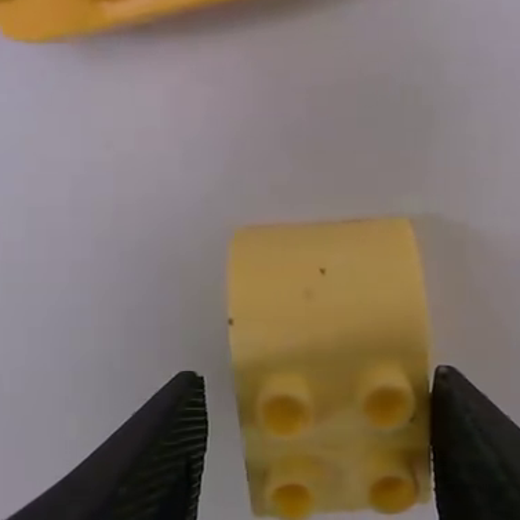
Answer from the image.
wrist-cam end effector alignment to the yellow four-stud block at (328, 326) - right by 0.2 centimetres; up by 1.9 centimetres
